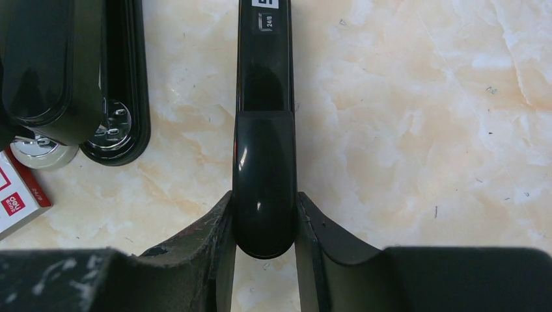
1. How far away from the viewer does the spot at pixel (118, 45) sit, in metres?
The spot at pixel (118, 45) sits about 0.164 m away.
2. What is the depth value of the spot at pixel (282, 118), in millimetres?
It's roughly 124 mm from the lens.
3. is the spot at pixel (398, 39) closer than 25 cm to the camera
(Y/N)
Y
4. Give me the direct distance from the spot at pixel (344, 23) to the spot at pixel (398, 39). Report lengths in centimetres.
I'd say 3.5 cm.
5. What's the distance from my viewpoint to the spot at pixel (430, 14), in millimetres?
The spot at pixel (430, 14) sits about 175 mm away.
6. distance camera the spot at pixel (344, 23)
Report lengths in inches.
The spot at pixel (344, 23) sits about 6.9 in away.
